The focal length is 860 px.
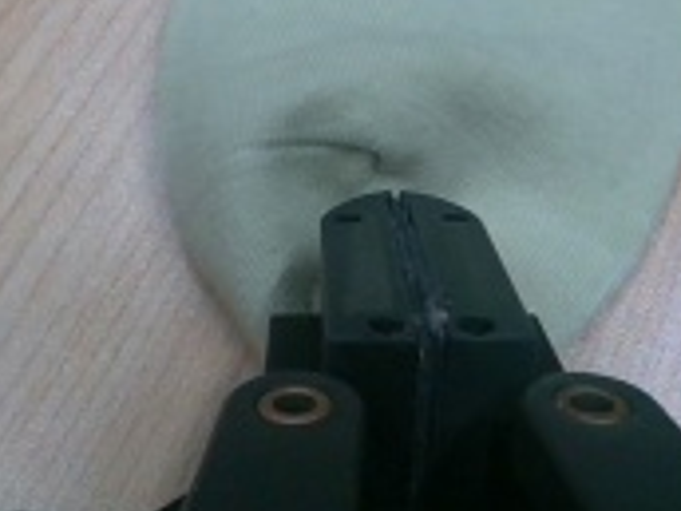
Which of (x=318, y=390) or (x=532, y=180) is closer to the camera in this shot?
(x=318, y=390)

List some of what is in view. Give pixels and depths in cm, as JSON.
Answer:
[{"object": "sock", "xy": [465, 5], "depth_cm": 11.7}]

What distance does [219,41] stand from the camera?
0.376ft

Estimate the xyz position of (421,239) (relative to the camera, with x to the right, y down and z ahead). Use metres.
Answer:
(0.008, -0.002, 0.088)

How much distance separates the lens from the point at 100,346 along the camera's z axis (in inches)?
4.32

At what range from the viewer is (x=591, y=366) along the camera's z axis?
0.10 meters

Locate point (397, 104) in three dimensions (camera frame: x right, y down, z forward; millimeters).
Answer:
(7, -18, 105)

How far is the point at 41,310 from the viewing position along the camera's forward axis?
4.40 inches

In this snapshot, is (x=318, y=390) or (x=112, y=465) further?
(x=112, y=465)

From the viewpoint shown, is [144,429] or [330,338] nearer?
[330,338]

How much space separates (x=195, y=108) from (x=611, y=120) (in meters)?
0.05

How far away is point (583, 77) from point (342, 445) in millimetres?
68

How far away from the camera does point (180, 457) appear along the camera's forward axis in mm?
104

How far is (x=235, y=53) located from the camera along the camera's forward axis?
0.367 feet

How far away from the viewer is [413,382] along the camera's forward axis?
2.89 inches

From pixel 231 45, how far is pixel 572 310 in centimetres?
5.5

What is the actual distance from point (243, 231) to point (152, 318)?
21 mm

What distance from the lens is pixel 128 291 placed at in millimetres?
113
